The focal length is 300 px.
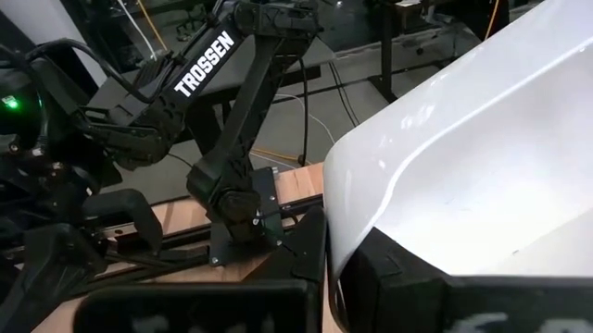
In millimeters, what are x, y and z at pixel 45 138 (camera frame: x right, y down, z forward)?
(-202, -23, 233)

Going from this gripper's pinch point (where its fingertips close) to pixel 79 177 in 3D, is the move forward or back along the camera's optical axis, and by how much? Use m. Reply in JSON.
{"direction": "forward", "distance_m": 0.148}

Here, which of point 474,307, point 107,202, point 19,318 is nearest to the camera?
point 474,307

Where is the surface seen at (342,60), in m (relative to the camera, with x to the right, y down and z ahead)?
(0.391, -1.080, 3.018)

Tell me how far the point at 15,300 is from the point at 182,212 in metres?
0.414

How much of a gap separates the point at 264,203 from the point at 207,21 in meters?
0.305

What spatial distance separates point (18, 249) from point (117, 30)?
3.210 m

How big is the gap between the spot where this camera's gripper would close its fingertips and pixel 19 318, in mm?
198

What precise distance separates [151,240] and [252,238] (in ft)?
0.808

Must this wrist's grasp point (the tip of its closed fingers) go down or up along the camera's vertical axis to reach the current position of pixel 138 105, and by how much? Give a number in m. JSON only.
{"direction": "up", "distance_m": 0.083}

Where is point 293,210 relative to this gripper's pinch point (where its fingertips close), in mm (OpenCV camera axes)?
(-28, 56, 422)

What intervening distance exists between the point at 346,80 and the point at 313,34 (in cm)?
235.8

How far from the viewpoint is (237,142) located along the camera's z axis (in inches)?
16.24

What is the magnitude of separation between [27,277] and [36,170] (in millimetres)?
78

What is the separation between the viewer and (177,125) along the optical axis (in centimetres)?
34.0

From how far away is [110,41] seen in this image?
2723 mm

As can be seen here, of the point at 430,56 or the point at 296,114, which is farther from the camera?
the point at 430,56

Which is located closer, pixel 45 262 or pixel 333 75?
pixel 45 262

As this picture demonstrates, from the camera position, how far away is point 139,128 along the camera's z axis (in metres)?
0.304

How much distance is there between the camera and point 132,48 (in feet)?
9.355

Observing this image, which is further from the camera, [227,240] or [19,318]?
[227,240]

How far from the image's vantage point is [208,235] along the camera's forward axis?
52.7cm

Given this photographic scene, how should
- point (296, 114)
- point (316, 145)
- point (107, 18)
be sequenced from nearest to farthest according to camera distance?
point (316, 145) → point (296, 114) → point (107, 18)

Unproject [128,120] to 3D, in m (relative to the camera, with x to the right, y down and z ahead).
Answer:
(-0.175, -0.047, 0.299)

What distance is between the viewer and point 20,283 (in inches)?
7.15

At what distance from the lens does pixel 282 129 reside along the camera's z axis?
2.161 m

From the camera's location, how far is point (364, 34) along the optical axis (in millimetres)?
3028
